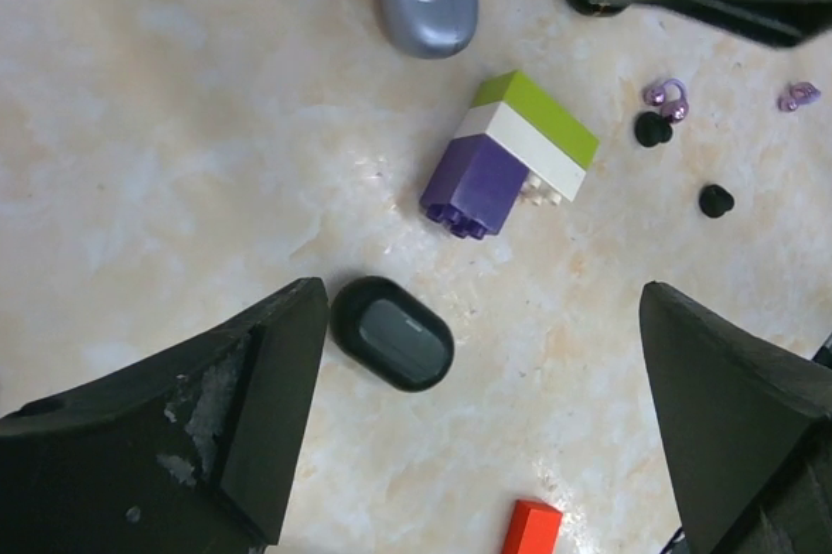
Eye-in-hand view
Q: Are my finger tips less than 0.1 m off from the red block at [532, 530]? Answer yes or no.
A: no
